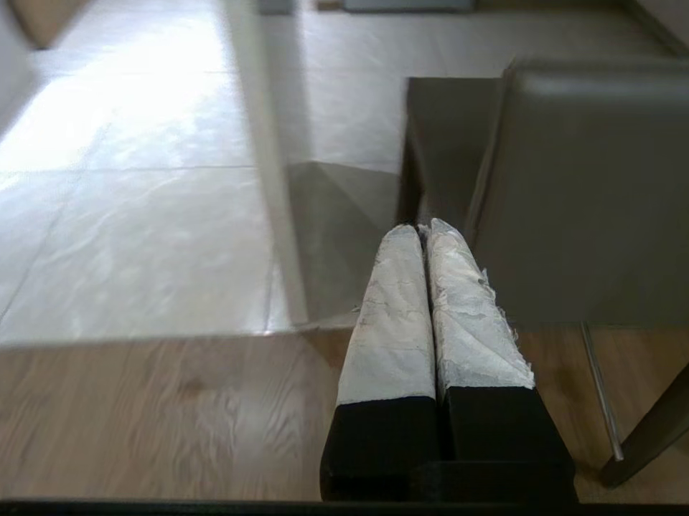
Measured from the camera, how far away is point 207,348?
105.0 centimetres

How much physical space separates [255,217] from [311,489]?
2.411 ft

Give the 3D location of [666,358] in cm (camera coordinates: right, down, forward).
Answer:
(72.5, 22.7, 98.4)

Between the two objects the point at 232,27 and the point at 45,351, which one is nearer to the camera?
the point at 232,27

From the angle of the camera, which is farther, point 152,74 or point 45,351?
point 152,74

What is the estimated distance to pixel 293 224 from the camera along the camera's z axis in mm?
838

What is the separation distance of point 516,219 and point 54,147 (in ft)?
5.42

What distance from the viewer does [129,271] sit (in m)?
1.20

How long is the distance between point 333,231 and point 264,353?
1.301 ft

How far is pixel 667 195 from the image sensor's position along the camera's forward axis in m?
0.29

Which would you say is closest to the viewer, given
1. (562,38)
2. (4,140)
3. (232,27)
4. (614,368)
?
(232,27)

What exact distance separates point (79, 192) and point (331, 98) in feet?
2.89

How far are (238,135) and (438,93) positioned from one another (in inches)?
42.38

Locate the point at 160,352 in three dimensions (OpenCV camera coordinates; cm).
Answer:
(-40.1, 20.8, 105.2)

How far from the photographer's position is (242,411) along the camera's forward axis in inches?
37.65

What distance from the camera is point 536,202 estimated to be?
0.30 meters

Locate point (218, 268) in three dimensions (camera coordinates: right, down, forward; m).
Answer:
(-0.312, 0.027, 1.200)

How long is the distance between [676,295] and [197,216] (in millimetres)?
1186

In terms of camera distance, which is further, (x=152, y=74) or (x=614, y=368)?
(x=152, y=74)

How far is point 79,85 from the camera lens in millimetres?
1809

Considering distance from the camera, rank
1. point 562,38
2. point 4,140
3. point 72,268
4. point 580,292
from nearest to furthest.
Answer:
point 580,292 → point 72,268 → point 4,140 → point 562,38

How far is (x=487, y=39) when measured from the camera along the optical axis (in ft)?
6.58

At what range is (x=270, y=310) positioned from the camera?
43.63 inches
